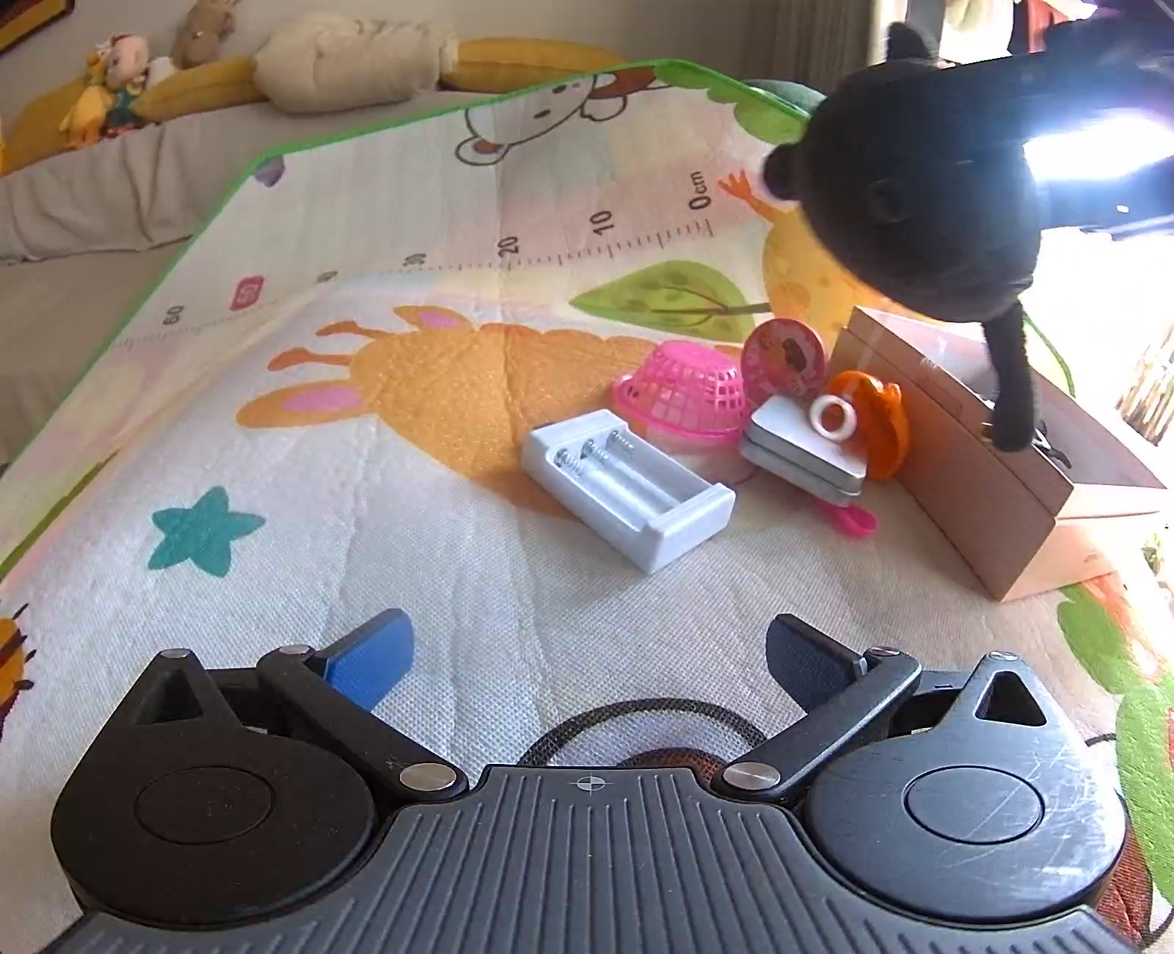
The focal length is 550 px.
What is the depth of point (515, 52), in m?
0.799
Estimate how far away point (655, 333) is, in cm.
39.2
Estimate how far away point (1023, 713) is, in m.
0.066
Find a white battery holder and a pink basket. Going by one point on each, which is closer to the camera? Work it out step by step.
White battery holder: pixel (625, 488), depth: about 21.2 cm
Pink basket: pixel (687, 389), depth: about 26.5 cm
Comparison: 21.2 < 26.5
Closer to the camera: white battery holder
